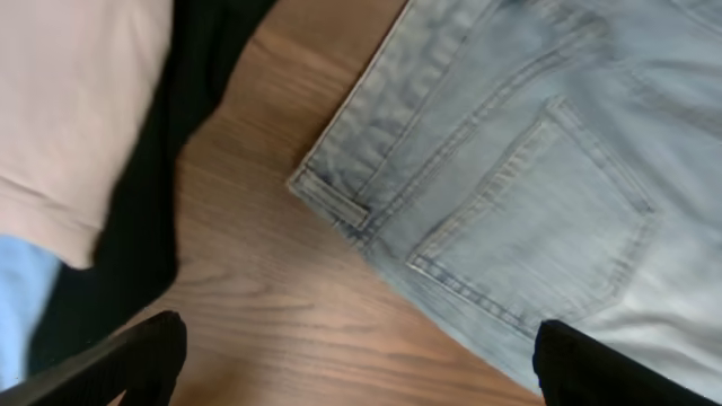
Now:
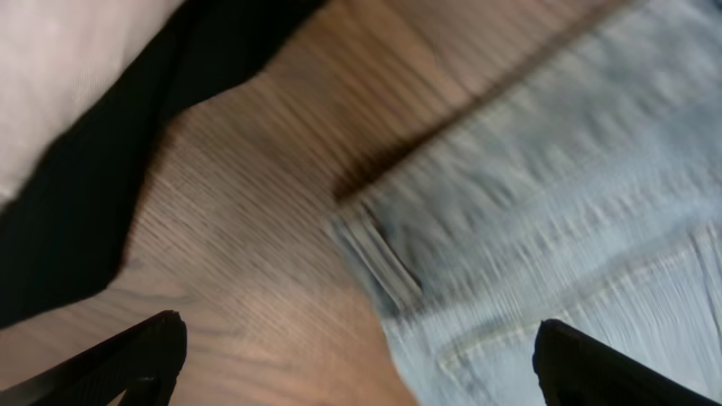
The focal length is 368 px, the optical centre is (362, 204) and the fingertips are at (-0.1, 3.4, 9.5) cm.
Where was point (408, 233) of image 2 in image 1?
[342, 175]
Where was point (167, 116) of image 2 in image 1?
[173, 151]
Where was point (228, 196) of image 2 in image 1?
[228, 193]
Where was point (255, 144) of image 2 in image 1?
[234, 152]
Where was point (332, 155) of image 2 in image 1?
[283, 143]
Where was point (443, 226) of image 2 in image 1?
[365, 162]
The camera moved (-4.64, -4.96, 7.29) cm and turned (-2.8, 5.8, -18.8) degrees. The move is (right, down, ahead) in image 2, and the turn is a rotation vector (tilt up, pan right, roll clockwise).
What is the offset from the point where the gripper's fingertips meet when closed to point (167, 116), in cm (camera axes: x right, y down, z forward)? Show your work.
In image 1: (173, 151)
Lens distortion: small
Without the rotation = (173, 151) rotated by (2.8, -5.8, 18.8) degrees = (154, 60)
Disparity in y = 60 − 116 = -56 px
Pixels from centre = 60 − 204 = -144 px
Depth = (focal length × move down − pixels from centre × move ahead) ÷ disparity = (368 × (-4.96) − (-144) × 7.29) ÷ (-56) = (-1825.28 − (-1049.76)) ÷ (-56) = -775.52 ÷ (-56) = 13.8 cm
Right of the camera = (x − centre x) × depth ÷ focal length = (167 − 362) × 13.8 ÷ 368 = -7.3 cm
Down from the camera = (y − centre y) × depth ÷ focal length = (116 − 204) × 13.8 ÷ 368 = -3.3 cm
From the fingertips = (right, down, depth) − fingertips = (-7.3, -3.3, 13.8) − (-0.1, 3.4, 9.5) = (-7.2, -6.7, 4.3) cm
Between the fingers? no
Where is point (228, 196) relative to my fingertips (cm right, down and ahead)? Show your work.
In image 1: (228, 193)
Lens distortion: small
Without the rotation = (228, 193) rotated by (2.8, -5.8, 18.8) degrees = (198, 123)
Disparity in y = 123 − 196 = -73 px
Pixels from centre = 123 − 204 = -81 px
Depth = (focal length × move down − pixels from centre × move ahead) ÷ disparity = (368 × (-4.96) − (-81) × 7.29) ÷ (-73) = (-1825.28 − (-590.49)) ÷ (-73) = -1234.79 ÷ (-73) = 16.9 cm
Right of the camera = (x − centre x) × depth ÷ focal length = (228 − 362) × 16.9 ÷ 368 = -6.2 cm
Down from the camera = (y − centre y) × depth ÷ focal length = (196 − 204) × 16.9 ÷ 368 = -0.4 cm
From the fingertips = (right, down, depth) − fingertips = (-6.2, -0.4, 16.9) − (-0.1, 3.4, 9.5) = (-6.1, -3.8, 7.4) cm
Between the fingers? no
